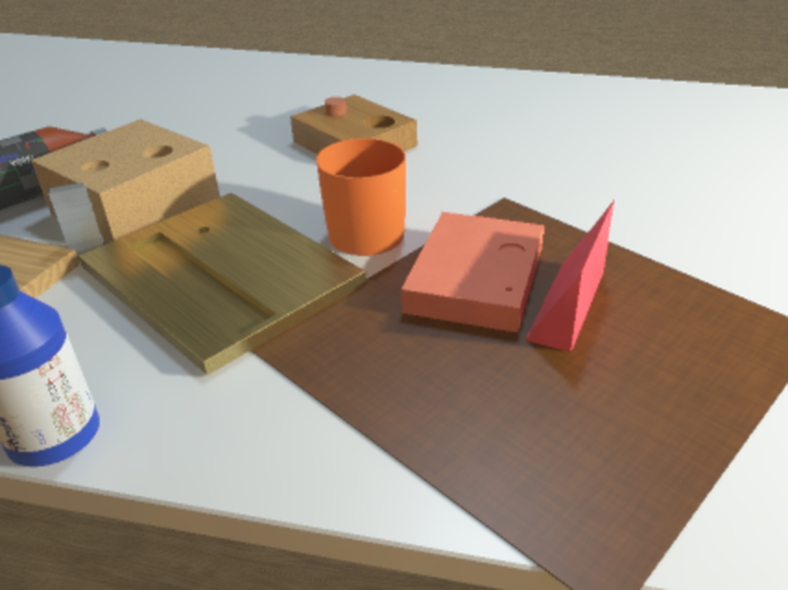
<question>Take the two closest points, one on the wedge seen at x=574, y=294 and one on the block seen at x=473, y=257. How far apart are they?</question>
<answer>0.8 centimetres.</answer>
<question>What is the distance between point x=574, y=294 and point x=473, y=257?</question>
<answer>12.0 centimetres.</answer>
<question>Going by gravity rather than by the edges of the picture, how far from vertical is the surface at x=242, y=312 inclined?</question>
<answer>89°.</answer>
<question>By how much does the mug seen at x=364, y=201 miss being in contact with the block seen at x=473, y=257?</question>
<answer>3.2 centimetres.</answer>
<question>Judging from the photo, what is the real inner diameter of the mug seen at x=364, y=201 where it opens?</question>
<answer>7.7 centimetres.</answer>
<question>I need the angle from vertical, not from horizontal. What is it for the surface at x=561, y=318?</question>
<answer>0°.</answer>
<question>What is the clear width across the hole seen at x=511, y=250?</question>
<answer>2.3 centimetres.</answer>
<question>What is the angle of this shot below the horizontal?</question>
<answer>37°.</answer>
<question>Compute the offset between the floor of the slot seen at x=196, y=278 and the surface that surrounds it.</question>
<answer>0.8 centimetres.</answer>
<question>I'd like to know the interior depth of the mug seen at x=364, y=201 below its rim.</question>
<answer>7.8 centimetres.</answer>
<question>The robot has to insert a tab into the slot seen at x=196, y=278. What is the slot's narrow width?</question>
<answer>3.4 centimetres.</answer>
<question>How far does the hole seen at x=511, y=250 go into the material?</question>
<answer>0.3 centimetres.</answer>
